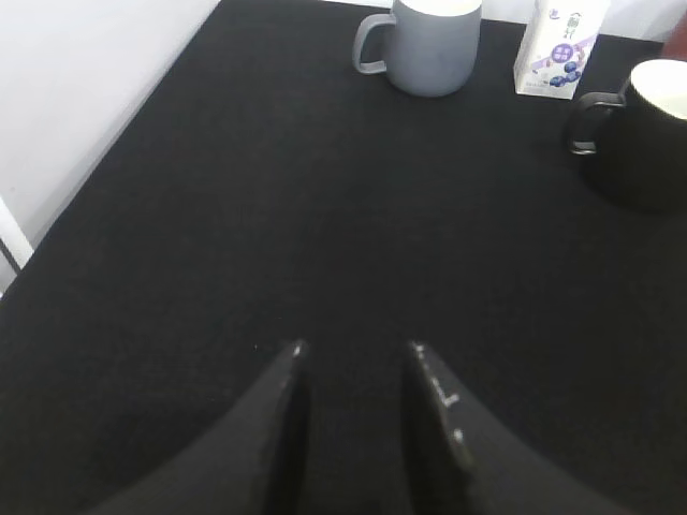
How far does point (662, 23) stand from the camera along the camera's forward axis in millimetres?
594

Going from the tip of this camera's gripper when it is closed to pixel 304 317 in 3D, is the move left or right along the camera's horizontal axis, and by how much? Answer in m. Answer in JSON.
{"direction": "left", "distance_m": 0.027}

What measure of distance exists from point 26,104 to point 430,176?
0.999 feet

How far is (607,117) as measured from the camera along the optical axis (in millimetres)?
415

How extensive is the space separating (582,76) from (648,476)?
1.332ft

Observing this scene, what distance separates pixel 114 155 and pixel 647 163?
1.355 feet

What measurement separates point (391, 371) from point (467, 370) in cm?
4.5

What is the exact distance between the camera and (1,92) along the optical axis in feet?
1.174

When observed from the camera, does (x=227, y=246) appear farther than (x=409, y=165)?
No

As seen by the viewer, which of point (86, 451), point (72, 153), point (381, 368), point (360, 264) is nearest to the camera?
point (86, 451)

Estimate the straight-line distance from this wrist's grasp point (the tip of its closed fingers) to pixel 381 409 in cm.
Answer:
18.5

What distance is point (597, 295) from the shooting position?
35.6 cm

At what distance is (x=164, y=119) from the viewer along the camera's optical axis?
1.507 ft

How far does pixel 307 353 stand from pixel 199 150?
0.685 ft

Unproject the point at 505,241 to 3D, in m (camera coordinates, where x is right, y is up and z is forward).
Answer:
(0.117, -0.002, 0.385)

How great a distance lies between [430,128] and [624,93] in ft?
0.496

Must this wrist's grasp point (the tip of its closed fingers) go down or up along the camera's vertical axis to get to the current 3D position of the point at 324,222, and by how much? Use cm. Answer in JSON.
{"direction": "up", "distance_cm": 4.8}

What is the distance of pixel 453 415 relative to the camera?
8.9cm

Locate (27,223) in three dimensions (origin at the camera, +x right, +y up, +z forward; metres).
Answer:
(-0.237, 0.012, 0.399)

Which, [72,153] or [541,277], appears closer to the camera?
[541,277]

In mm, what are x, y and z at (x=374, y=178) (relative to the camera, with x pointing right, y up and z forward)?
(25, 49, 423)

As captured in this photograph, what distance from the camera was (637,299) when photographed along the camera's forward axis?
1.166 feet

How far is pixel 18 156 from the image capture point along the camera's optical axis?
14.99 inches

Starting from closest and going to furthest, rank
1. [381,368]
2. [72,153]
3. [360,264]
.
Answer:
[381,368] < [360,264] < [72,153]

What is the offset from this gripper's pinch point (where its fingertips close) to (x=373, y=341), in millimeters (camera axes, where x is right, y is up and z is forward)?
(15, -27, 202)

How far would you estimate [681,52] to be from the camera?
527 millimetres

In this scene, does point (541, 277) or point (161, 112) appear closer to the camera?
point (541, 277)
